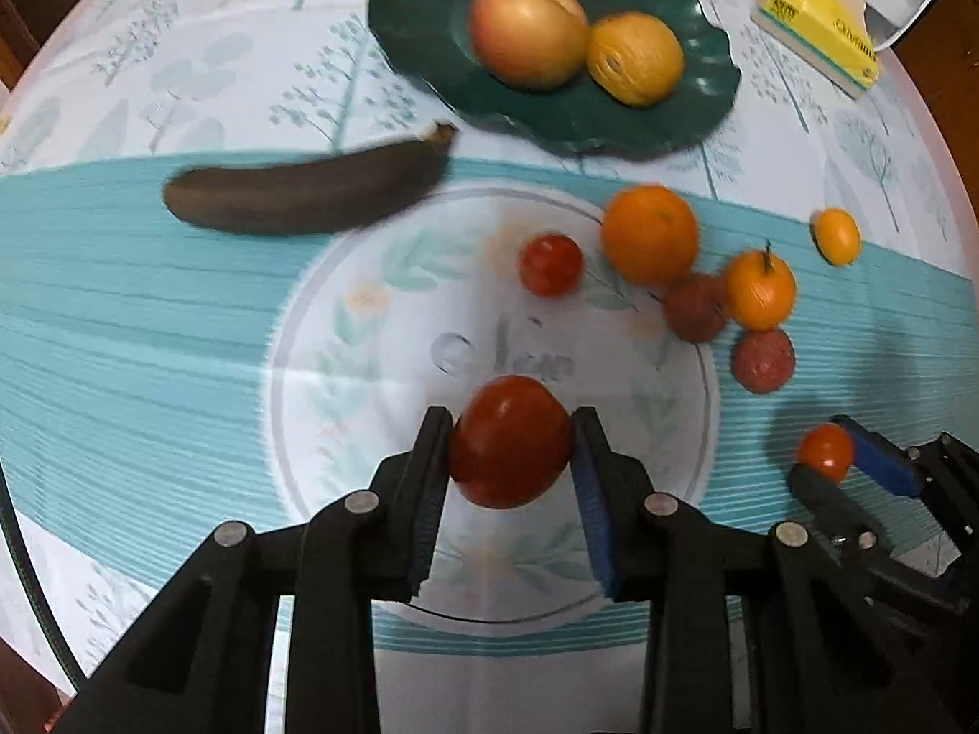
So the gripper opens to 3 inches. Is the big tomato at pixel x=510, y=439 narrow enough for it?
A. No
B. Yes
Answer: B
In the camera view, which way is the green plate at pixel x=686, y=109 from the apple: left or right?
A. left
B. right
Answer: B
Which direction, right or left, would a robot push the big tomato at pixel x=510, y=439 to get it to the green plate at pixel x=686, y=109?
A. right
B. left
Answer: A
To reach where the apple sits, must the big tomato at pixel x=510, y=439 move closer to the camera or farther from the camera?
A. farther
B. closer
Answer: A
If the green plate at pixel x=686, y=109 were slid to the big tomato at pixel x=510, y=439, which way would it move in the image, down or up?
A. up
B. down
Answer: B
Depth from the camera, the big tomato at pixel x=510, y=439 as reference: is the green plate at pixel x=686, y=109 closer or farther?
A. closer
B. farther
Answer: B
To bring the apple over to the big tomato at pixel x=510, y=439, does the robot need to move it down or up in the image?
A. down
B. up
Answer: A
